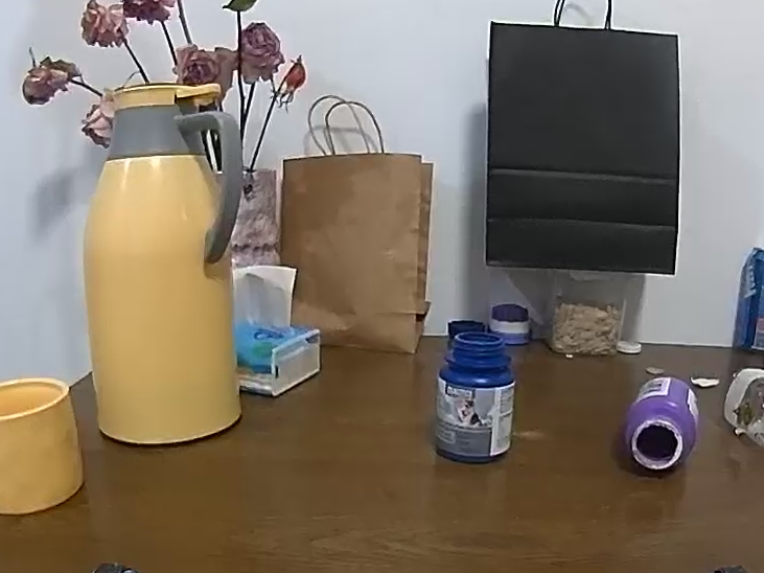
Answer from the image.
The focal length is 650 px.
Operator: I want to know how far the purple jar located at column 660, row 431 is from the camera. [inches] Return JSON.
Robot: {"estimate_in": 19.9}
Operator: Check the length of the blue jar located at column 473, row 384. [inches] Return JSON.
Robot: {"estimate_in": 4.2}
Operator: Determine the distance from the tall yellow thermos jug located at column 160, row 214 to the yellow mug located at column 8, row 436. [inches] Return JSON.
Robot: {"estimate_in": 8.3}
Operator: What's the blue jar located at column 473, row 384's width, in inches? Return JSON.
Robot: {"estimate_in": 2.4}
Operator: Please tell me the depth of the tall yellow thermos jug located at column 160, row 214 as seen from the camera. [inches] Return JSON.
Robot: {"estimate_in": 18.7}
